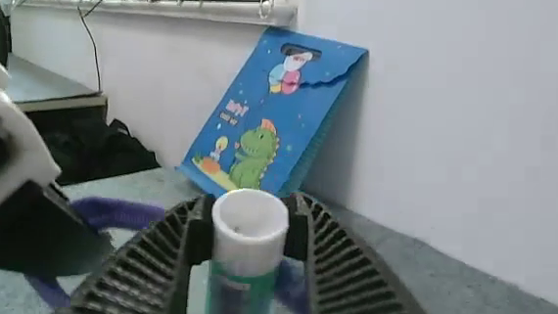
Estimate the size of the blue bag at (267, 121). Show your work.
Physical size ≈ 22.9 cm
Edges: (236, 184), (310, 36)
Apparent size = √((310 - 236)² + (184 - 36)²) = 165 px
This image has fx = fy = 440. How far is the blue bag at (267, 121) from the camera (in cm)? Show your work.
Distance from the camera = focal length · physical size / apparent size = 440 · 22.9 / 165 = 61.1 cm
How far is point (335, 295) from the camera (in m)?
0.08
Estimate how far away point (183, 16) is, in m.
0.85
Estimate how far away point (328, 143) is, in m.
0.61
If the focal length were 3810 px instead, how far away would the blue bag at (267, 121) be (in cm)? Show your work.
Distance from the camera = focal length · physical size / apparent size = 3810 · 22.9 / 165 = 528.8 cm
